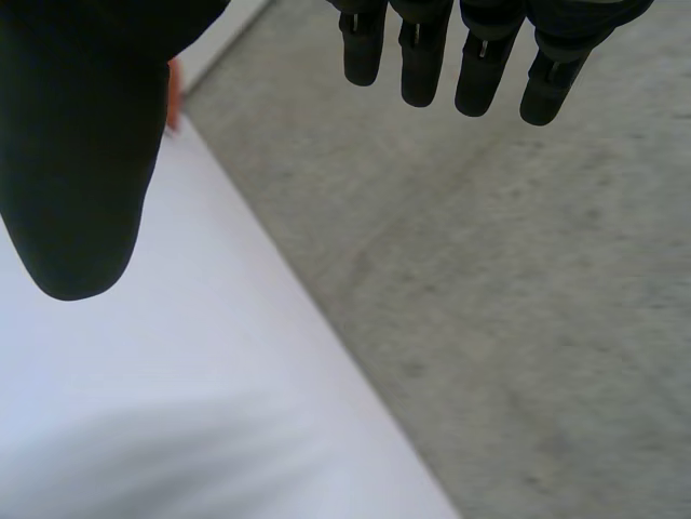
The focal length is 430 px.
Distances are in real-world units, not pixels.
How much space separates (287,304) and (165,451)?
360mm

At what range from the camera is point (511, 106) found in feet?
2.14

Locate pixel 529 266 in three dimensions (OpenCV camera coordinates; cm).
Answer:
(26.4, 1.5, 59.7)

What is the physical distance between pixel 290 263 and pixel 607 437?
0.53m

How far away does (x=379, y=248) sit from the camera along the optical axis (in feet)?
2.29

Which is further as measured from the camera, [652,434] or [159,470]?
[652,434]

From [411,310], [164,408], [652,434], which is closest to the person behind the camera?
[164,408]

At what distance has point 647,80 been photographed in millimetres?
581

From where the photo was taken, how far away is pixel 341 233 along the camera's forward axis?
2.406 ft

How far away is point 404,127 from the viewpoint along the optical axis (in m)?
0.72

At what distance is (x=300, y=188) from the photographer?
787 mm

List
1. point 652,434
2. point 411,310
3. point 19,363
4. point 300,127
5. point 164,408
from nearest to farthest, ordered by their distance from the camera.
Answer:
point 19,363 < point 164,408 < point 652,434 < point 411,310 < point 300,127

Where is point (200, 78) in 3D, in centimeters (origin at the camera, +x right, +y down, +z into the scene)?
(-32.0, -40.2, 95.8)

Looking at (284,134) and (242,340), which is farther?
(284,134)

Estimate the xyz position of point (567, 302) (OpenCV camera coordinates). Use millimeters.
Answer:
(303, 62, 568)

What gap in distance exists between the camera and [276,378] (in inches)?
17.63

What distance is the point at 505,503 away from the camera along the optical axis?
1.806ft

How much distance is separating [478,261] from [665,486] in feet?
1.12

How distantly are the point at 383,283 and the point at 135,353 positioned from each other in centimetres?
42.9

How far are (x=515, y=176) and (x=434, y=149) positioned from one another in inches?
5.34

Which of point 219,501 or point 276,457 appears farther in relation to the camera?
point 276,457

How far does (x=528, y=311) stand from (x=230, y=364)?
408 millimetres

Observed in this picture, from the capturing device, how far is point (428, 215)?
674 millimetres
